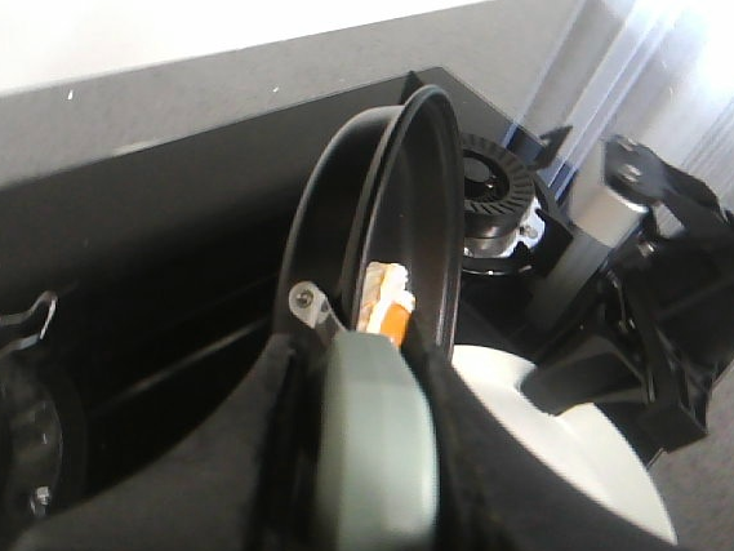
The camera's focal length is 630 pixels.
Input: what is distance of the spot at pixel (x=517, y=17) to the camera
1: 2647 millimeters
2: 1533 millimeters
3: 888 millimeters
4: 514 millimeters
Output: 3
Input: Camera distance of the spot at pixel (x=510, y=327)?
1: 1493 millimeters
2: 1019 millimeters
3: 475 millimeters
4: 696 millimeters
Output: 3
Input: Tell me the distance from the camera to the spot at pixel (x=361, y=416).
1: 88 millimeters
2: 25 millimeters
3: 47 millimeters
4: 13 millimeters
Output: 1
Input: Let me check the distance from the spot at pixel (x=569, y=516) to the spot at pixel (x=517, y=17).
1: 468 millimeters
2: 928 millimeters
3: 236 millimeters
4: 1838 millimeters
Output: 2
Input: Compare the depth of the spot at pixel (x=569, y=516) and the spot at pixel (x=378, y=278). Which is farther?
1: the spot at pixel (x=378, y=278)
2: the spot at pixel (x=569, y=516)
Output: 1
